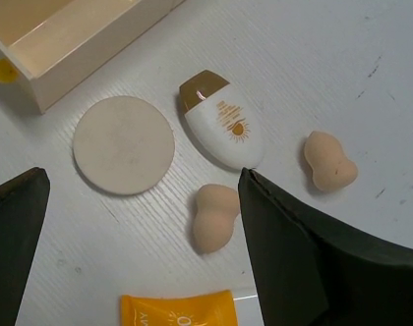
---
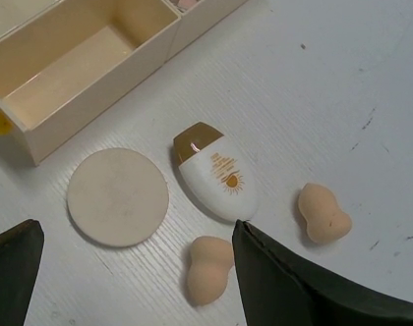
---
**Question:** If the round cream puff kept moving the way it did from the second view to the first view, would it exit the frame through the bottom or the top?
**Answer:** the top

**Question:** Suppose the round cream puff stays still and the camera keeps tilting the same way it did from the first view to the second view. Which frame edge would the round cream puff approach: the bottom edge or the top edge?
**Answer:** the bottom edge

